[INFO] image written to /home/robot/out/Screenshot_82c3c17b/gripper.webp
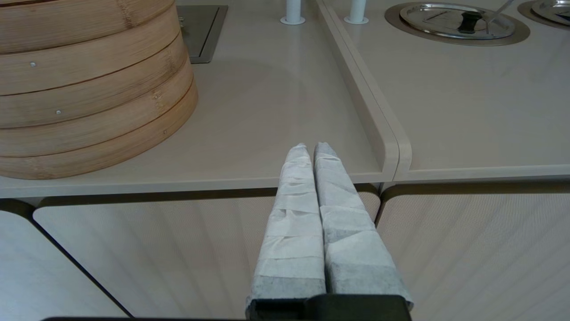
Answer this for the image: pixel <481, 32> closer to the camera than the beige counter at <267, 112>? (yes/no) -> No.
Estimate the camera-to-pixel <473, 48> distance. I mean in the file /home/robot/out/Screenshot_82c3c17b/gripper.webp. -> 20.3 inches.
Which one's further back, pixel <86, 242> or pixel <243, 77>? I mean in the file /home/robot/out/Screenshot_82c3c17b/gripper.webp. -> Pixel <243, 77>.
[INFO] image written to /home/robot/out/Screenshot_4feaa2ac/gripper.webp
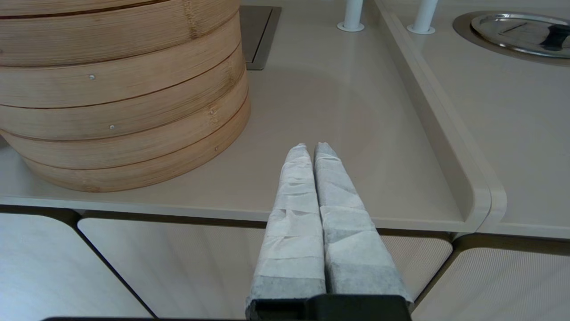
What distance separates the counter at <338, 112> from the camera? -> 14.4 inches.
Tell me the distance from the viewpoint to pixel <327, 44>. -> 20.2 inches.
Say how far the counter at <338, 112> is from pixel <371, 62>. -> 6.0 inches.
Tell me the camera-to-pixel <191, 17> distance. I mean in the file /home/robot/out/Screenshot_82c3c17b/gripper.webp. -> 24.8 inches.
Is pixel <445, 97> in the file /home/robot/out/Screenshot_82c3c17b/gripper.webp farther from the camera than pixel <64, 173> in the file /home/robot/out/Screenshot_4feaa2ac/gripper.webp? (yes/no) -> Yes.
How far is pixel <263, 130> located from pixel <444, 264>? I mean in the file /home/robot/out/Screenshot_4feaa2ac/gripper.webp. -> 9.6 inches.
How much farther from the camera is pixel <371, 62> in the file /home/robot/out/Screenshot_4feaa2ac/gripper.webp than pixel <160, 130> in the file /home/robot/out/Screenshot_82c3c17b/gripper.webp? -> 5.7 inches.
